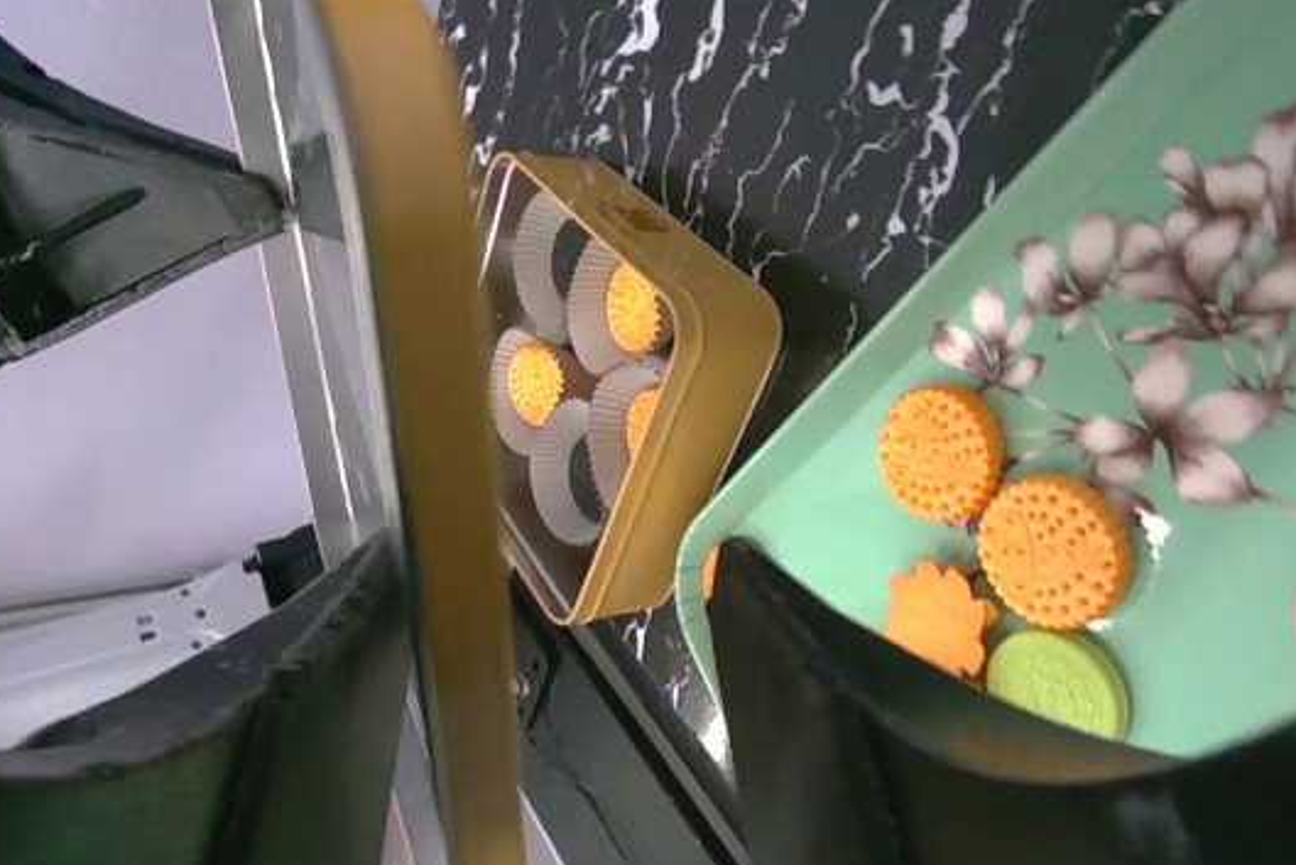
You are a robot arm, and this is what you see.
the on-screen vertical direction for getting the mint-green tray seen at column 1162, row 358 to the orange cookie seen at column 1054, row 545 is down
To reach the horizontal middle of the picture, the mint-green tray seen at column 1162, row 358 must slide left.
